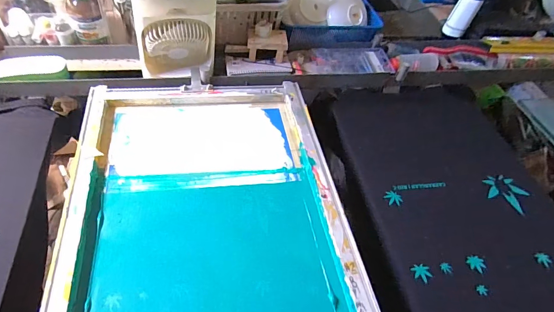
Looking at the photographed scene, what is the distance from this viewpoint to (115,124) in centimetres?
79.4

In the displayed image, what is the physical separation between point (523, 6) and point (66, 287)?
168.0cm

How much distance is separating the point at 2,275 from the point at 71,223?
0.139 metres

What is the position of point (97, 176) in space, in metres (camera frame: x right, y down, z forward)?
(-0.385, 0.043, 0.689)

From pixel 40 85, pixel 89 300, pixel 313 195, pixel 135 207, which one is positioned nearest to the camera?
pixel 89 300

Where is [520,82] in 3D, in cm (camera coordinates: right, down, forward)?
(74.6, -22.6, 118.8)

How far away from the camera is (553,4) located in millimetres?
1368

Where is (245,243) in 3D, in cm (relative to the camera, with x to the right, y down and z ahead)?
(-6.5, 16.9, 66.0)

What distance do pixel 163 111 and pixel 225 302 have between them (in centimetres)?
50.0

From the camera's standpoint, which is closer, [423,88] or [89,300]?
[89,300]

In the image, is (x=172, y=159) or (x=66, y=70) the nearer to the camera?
(x=172, y=159)

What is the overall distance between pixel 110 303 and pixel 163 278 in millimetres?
93

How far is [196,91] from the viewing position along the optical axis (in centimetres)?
88.9

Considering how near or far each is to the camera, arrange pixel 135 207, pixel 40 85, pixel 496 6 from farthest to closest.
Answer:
pixel 496 6, pixel 40 85, pixel 135 207

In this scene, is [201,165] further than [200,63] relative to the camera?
No

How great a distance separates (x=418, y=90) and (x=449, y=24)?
300 mm

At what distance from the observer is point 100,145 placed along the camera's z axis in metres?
0.736

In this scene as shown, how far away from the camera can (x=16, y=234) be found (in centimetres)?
58.3

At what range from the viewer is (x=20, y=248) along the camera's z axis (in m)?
0.568

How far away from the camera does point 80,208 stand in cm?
60.5

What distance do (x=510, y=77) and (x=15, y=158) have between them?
4.632 ft

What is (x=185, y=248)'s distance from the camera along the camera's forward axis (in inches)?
24.70

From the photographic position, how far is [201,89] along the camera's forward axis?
0.895 meters
